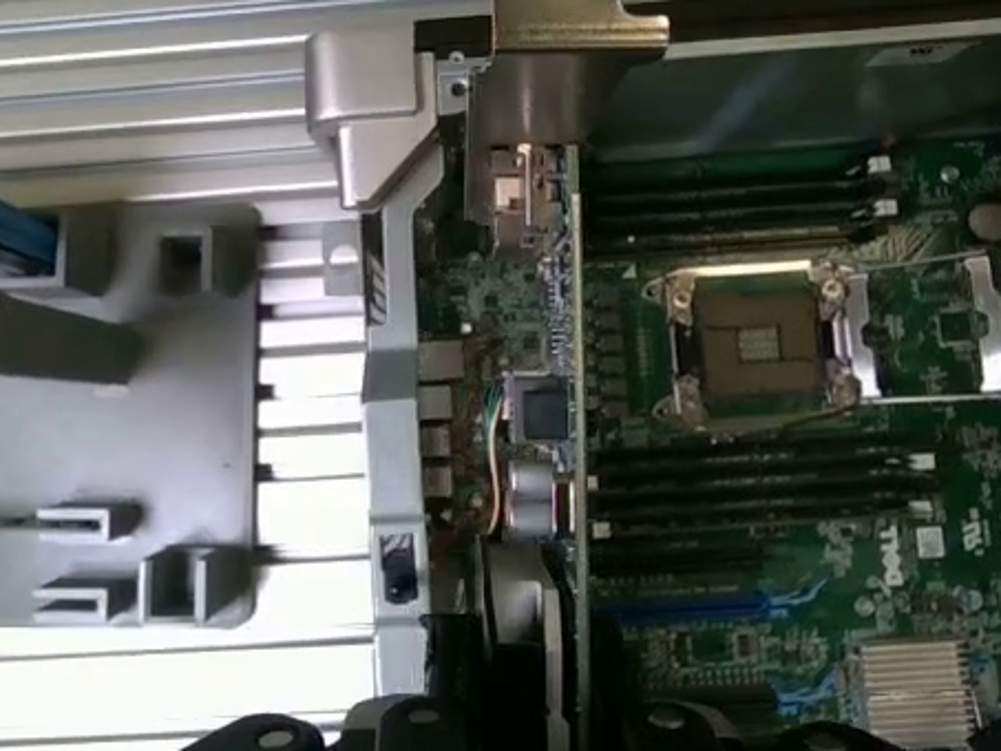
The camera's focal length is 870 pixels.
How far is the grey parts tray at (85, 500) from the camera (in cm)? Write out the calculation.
Physical span: about 16.1 cm
Edges: (32, 622), (34, 282)
Span in the image = sqrt((34 - 32)^2 + (622 - 282)^2) = 340 px
Depth = focal length * physical span / span in the image = 870 * 16.1 / 340 = 41.2 cm
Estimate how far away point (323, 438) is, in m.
0.429
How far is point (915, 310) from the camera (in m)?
0.402
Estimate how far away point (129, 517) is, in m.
0.416
